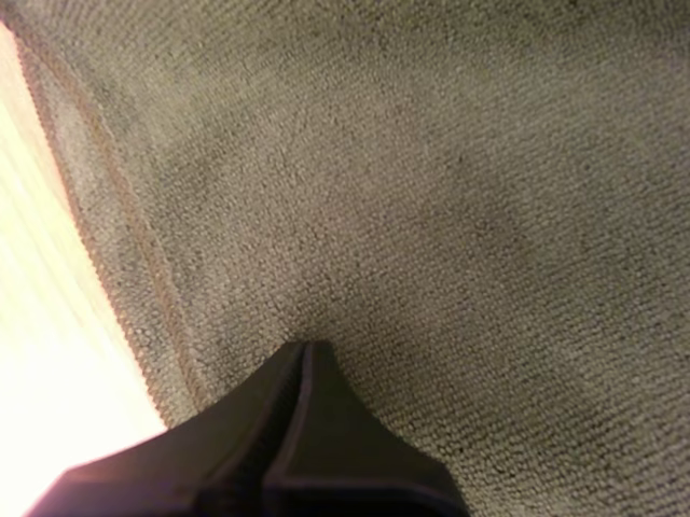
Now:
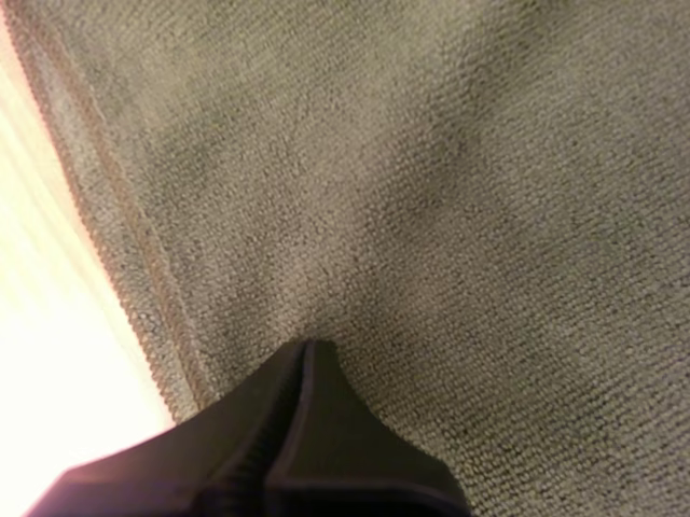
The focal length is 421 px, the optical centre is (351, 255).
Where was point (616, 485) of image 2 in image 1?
out of view
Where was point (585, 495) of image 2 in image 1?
out of view
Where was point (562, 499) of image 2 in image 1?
out of view
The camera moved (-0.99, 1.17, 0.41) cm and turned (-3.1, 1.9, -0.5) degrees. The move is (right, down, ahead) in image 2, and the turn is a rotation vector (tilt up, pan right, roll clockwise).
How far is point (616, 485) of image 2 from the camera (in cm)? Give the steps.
Match in image 1: out of view, so can't triangulate
Estimated depth ≈ 14.3 cm
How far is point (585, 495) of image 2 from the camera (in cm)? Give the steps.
Match in image 1: out of view, so can't triangulate
Estimated depth ≈ 14.5 cm
